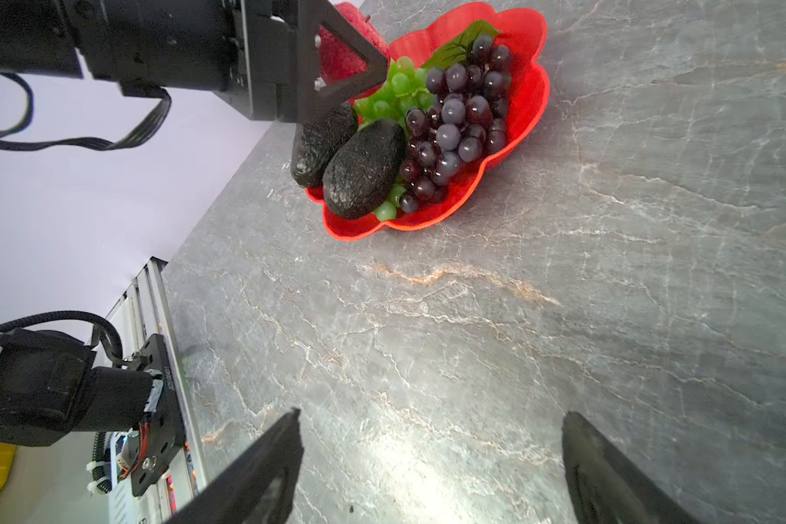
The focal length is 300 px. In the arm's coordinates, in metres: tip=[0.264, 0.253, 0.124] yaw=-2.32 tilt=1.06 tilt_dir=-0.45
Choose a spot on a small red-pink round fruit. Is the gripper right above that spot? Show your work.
Small red-pink round fruit: pixel (342, 56)
Going straight down, the gripper lands at: (515, 434)
Offset right in the image: about -0.055 m
Offset up in the image: about 0.214 m
Image right, in the arm's axes = (cos(yaw), sin(yaw)) = (cos(-2.32), sin(-2.32)) = (-0.681, -0.732)
Image up, in the arm's axes = (-sin(yaw), cos(yaw)) = (0.732, -0.681)
Move = offset right * image right + offset up * image up = -0.055 * (-0.681, -0.732) + 0.214 * (0.732, -0.681) = (0.194, -0.105) m
New position = tip + move = (0.264, 0.253) + (0.194, -0.105) = (0.458, 0.148) m
Distance to move = sqrt(0.194^2 + (-0.105)^2) = 0.221 m
Lined up (within 0.02 m)? 0.221 >= 0.02, so no
